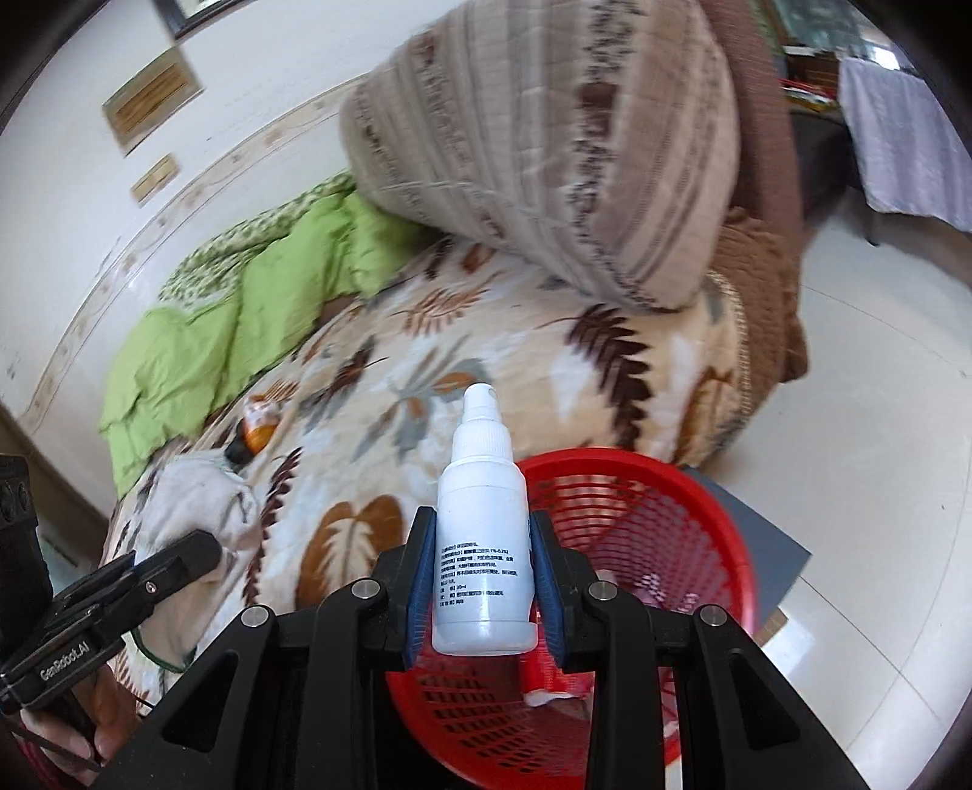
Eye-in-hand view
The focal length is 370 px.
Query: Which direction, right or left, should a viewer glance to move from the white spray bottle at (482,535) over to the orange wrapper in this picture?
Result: Left
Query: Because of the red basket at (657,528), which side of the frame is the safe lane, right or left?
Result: Left
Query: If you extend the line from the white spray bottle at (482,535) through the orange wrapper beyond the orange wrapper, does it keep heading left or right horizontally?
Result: Left
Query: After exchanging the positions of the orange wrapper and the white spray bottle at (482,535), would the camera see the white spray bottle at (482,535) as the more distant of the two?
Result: Yes
